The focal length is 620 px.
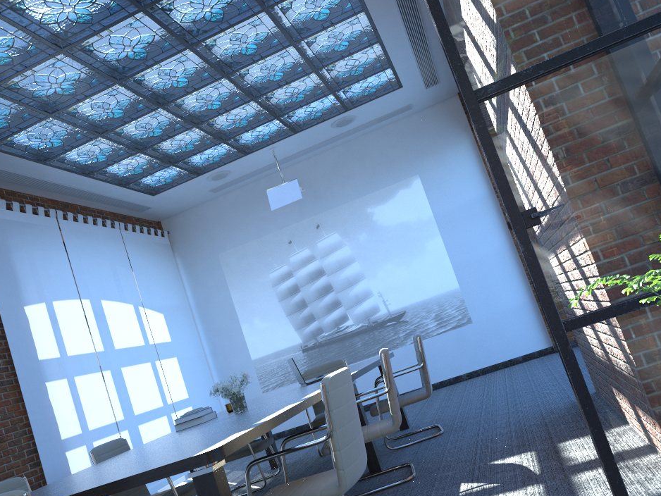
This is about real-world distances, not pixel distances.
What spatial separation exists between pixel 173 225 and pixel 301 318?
8.95 ft

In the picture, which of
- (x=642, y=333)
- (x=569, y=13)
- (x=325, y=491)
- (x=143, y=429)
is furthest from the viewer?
(x=143, y=429)

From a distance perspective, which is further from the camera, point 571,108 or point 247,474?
point 247,474

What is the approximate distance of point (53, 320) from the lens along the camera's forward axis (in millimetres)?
6992

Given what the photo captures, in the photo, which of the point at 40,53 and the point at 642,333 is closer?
the point at 642,333

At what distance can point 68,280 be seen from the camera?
7.50 m

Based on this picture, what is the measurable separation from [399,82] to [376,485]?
5365mm

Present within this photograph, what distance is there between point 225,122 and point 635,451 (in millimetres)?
6389

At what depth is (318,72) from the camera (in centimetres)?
707

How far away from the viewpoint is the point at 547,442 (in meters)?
4.07

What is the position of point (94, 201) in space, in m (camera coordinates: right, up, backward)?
(-3.21, 0.63, -8.53)

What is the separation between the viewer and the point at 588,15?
6.90 ft

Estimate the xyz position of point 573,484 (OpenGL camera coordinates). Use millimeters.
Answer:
(1232, -1199, -3116)

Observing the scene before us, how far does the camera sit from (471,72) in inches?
86.1

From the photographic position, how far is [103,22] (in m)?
4.96

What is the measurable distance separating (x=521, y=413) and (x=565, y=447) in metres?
1.52

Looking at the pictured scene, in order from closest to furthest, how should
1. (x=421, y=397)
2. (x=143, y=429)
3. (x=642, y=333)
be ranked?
(x=642, y=333) → (x=421, y=397) → (x=143, y=429)

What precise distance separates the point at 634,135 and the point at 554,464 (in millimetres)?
2235

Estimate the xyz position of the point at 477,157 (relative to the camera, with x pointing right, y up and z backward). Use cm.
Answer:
(216, 132, -923)

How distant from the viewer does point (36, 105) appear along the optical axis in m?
5.78

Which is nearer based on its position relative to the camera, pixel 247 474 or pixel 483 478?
pixel 247 474

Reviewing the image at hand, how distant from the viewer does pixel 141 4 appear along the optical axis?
4909mm

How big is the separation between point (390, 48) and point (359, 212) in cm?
306
